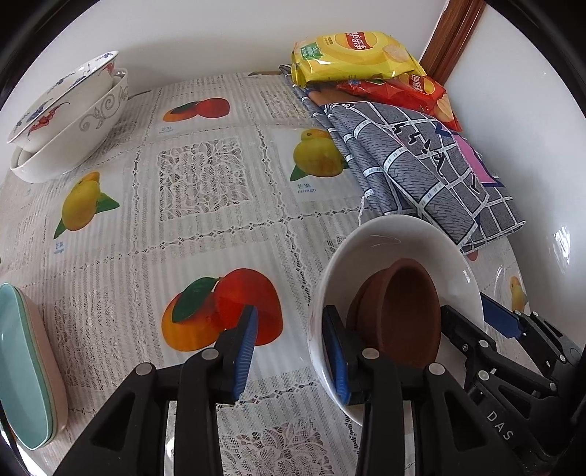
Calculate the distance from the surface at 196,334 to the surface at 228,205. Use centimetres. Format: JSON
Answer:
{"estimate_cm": 10}
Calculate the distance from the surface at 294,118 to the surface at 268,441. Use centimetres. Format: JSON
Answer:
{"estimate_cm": 31}
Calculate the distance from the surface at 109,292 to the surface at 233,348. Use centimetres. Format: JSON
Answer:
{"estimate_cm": 12}
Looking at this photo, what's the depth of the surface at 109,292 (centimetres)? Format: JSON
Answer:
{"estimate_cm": 13}
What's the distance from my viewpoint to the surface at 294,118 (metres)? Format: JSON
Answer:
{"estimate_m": 0.23}
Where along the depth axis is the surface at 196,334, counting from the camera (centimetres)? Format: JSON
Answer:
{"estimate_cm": 13}
